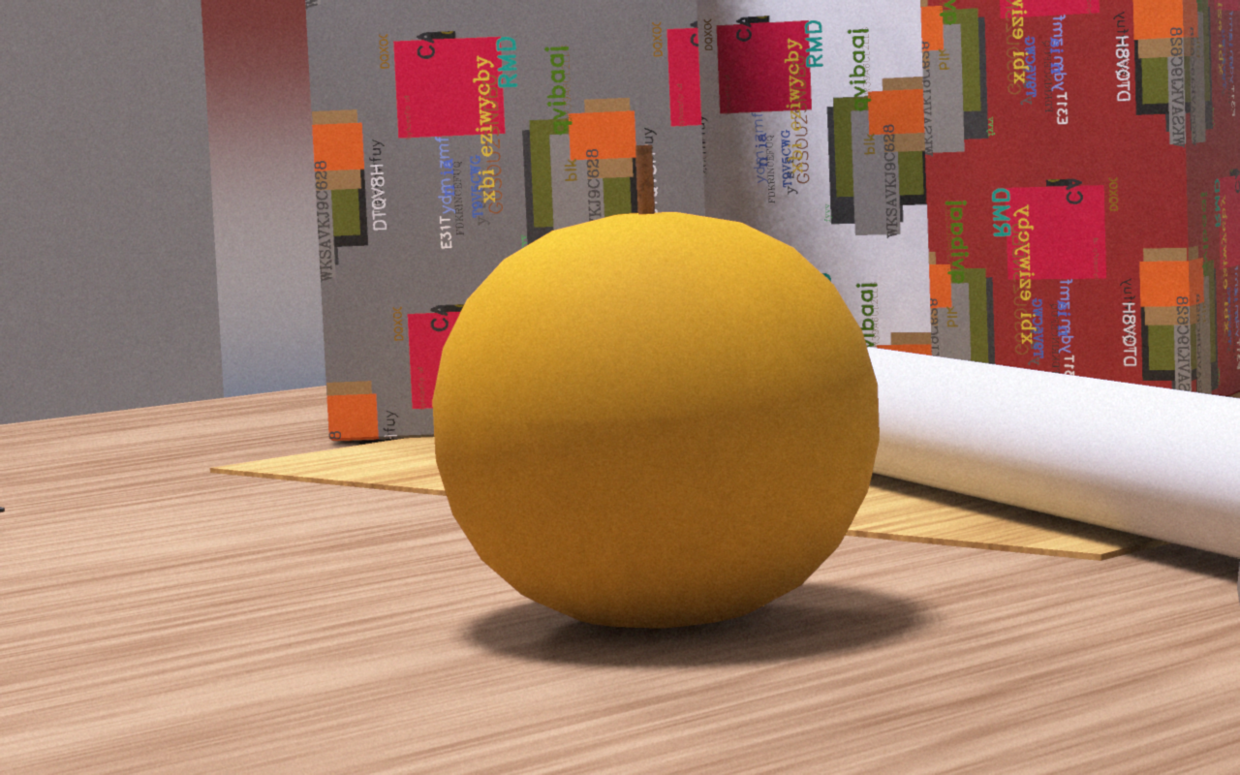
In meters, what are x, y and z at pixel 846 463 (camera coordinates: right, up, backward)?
(0.032, -0.011, -0.388)

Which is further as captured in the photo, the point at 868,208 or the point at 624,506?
the point at 868,208

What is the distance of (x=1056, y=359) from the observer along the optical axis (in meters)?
0.652

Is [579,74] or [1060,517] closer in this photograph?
[1060,517]

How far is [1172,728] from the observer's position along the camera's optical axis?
326mm

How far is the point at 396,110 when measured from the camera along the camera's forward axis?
0.648 m

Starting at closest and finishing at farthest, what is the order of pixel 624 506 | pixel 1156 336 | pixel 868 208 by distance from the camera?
pixel 624 506
pixel 1156 336
pixel 868 208

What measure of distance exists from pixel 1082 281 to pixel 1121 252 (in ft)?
0.039

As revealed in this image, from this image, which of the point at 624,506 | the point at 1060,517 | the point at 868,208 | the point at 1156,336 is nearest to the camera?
the point at 624,506

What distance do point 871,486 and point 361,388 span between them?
0.534 feet

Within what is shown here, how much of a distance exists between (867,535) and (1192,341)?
0.605 ft

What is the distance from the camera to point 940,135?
2.164 ft

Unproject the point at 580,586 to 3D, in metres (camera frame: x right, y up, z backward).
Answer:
(-0.006, -0.028, -0.386)

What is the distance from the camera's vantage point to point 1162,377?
2.100 ft

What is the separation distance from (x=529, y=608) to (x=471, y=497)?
41 millimetres

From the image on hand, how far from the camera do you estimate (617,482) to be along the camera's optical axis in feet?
1.228

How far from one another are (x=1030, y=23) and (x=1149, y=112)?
0.036m

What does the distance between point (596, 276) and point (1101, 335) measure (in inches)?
11.39

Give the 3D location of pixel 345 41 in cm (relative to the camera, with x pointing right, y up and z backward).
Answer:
(-6.5, 8.2, -64.6)

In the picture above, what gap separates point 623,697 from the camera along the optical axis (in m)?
0.357

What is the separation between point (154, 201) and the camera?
6140 mm

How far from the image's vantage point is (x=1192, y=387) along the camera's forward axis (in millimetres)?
638
